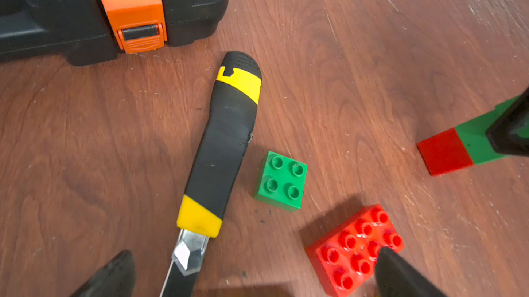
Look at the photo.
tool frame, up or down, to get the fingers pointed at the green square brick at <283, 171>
down
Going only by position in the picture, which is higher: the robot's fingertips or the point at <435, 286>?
the robot's fingertips
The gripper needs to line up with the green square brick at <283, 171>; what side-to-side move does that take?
1.8 cm to the right
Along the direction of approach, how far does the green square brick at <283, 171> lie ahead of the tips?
about 8.1 cm
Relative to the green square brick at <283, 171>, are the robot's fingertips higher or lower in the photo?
lower
